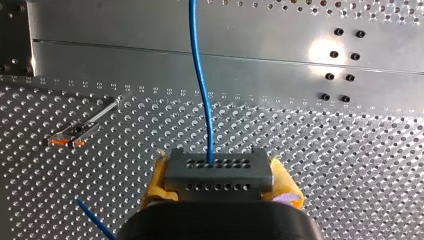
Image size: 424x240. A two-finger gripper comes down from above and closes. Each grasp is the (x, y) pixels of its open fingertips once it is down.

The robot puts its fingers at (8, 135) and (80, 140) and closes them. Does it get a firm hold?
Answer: No

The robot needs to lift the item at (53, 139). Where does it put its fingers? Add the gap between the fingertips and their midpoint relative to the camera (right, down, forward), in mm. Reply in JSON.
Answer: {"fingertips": [[72, 158], [77, 107]], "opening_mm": 57, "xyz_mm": [-144, 6, 314]}

